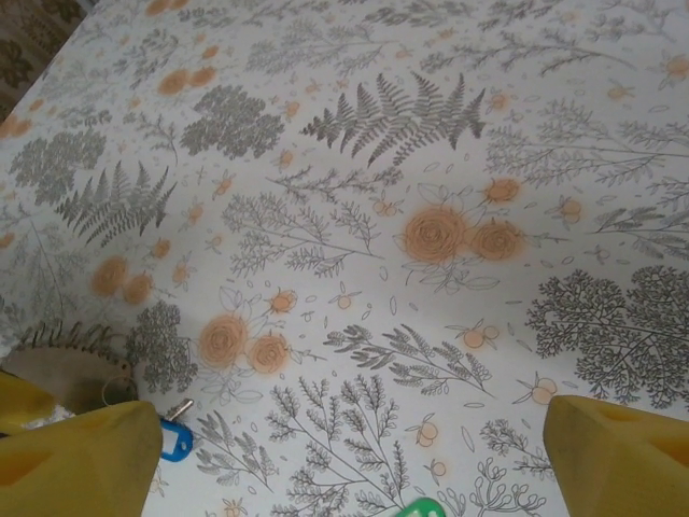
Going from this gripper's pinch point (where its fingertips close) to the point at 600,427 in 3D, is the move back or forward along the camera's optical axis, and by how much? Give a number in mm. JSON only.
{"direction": "back", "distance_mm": 18}

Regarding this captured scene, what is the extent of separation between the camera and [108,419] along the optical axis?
0.081m

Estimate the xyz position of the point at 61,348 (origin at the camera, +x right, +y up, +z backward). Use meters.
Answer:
(-0.246, -0.078, -0.357)

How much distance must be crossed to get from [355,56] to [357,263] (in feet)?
0.710

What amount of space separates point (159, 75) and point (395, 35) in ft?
0.938

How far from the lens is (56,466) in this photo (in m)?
0.065

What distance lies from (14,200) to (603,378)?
59.9 centimetres

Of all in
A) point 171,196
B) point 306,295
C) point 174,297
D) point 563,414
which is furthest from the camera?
point 171,196

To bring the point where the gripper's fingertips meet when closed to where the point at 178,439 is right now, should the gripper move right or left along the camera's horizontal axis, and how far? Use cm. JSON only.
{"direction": "left", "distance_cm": 11.7}

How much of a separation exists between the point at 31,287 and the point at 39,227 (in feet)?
0.242

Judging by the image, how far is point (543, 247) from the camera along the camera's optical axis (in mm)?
266

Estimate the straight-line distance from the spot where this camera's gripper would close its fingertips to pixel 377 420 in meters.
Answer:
0.174

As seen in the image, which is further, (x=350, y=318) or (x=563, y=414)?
(x=350, y=318)

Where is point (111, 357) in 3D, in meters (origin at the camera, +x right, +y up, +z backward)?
(-0.192, -0.080, -0.340)

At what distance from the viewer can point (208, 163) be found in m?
0.400

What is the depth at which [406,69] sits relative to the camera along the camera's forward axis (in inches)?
14.51

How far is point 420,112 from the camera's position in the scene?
34.4cm

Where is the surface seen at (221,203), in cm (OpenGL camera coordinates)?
(-11.2, 4.9, -37.2)

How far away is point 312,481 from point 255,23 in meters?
0.467

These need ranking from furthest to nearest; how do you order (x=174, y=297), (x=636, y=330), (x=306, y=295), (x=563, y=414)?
(x=174, y=297), (x=306, y=295), (x=636, y=330), (x=563, y=414)

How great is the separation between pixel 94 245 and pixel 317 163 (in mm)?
235

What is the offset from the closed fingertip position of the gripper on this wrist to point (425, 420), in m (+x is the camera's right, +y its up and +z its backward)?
(0.045, -0.060, -0.152)

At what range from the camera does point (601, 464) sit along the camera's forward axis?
0.247 feet

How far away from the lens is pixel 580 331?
0.239 m

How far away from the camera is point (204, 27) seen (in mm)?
507

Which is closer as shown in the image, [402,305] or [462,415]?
[462,415]

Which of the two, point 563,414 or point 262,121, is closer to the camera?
point 563,414
